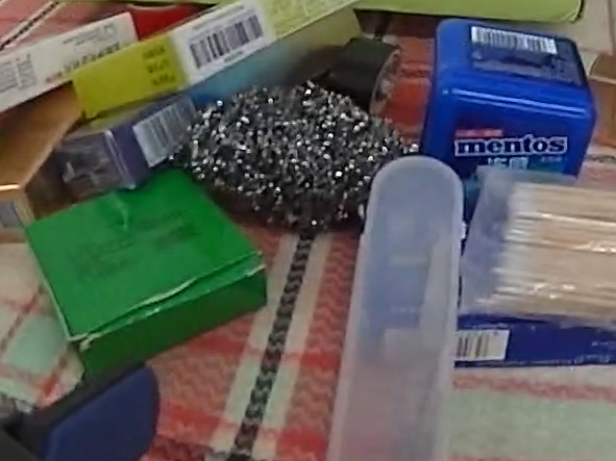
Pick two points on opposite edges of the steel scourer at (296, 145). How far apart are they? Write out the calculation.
Real span ≈ 5.0 cm
Edge pixels: (246, 213), (336, 93)
Apparent span = √((336 - 246)² + (213 - 93)²) = 150 px
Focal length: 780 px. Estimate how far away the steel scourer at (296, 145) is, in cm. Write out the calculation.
Distance from the camera = focal length × real span / apparent span = 780 × 5.0 / 150 = 26.0 cm
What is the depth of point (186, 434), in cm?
19.1
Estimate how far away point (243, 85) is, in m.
0.281
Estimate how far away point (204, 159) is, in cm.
25.0
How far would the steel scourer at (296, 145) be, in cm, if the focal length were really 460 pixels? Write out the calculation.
Distance from the camera = focal length × real span / apparent span = 460 × 5.0 / 150 = 15.3 cm
